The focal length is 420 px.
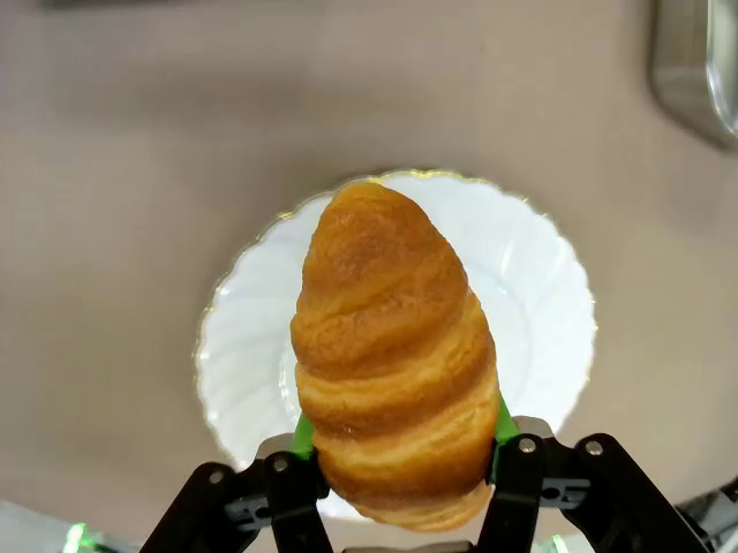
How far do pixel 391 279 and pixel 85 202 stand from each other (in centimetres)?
16.5

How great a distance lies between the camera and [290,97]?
16.7 cm

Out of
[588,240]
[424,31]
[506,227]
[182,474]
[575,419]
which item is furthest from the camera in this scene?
[575,419]

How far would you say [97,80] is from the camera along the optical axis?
14.7 centimetres

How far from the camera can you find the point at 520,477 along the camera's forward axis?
8.6 cm

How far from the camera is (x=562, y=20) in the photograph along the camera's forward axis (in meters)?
0.164

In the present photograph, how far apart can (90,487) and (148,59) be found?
0.296 metres

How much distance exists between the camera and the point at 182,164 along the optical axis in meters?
0.171

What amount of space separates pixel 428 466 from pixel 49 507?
1.190ft

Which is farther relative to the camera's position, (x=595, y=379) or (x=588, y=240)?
(x=595, y=379)

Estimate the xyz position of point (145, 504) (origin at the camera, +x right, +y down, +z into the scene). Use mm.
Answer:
(-168, 167, 252)

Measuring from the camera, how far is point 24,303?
0.597 feet

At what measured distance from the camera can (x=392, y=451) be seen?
0.096 m

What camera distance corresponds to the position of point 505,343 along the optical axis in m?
0.224

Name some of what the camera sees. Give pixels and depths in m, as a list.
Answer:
- plate [248,334]: 0.197 m
- croissant [392,347]: 0.094 m

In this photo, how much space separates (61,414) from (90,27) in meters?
0.231

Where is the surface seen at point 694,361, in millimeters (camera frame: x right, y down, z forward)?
(277, 67, 274)

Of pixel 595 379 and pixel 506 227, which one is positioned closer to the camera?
pixel 506 227
